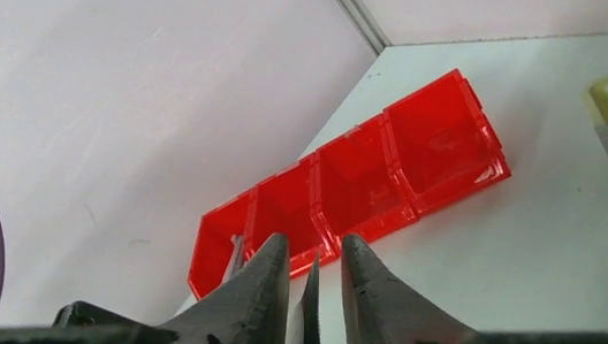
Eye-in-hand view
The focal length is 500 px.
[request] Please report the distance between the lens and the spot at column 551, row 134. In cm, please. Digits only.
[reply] 60.3
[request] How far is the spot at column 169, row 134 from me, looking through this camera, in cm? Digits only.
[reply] 86.1
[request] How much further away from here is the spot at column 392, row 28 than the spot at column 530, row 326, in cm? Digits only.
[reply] 51.2
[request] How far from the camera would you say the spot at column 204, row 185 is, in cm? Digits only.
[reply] 91.2
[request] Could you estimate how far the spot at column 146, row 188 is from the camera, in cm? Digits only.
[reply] 85.6
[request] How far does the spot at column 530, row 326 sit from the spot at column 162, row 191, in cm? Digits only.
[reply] 62.7
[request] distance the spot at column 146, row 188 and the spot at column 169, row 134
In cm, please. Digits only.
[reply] 10.1
